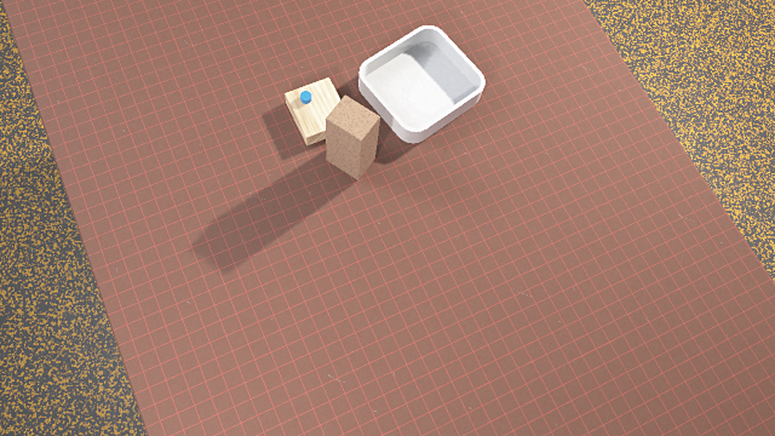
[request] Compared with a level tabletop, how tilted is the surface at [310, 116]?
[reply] 0 degrees
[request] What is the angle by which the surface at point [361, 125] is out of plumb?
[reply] 90 degrees
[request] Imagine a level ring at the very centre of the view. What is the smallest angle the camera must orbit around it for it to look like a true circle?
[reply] 22 degrees
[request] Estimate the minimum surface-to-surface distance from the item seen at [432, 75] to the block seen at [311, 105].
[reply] 3 centimetres
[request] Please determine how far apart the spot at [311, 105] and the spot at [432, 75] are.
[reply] 16 centimetres
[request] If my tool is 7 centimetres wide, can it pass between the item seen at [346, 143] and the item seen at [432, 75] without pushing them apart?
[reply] No
